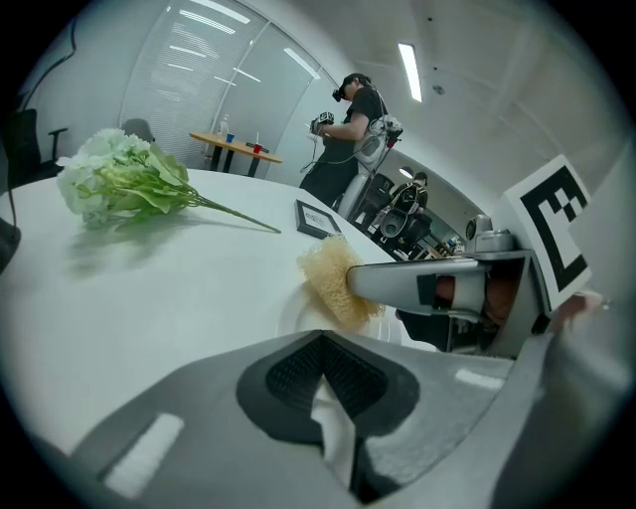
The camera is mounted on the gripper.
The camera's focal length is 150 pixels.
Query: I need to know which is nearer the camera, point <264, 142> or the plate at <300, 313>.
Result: The plate at <300, 313> is nearer the lens.
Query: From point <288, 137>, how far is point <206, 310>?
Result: Roughly 284.5 centimetres.
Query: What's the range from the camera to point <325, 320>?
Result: That's 14.5 centimetres.
